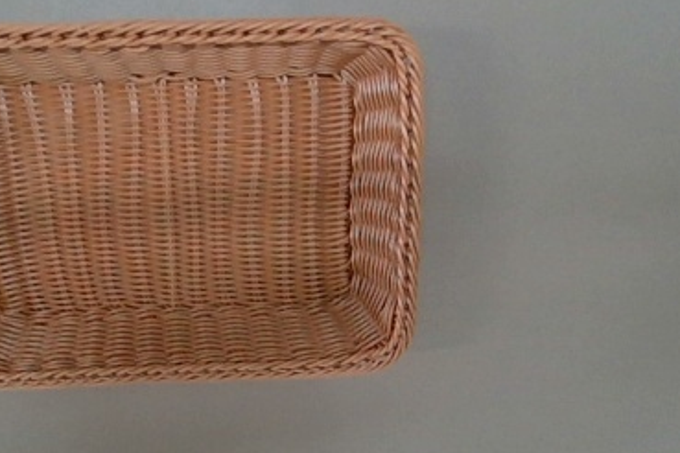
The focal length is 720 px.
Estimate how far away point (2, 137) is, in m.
0.508
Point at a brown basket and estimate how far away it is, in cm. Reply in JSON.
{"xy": [400, 199], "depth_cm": 48.2}
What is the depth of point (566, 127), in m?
0.532
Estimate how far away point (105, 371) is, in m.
0.504
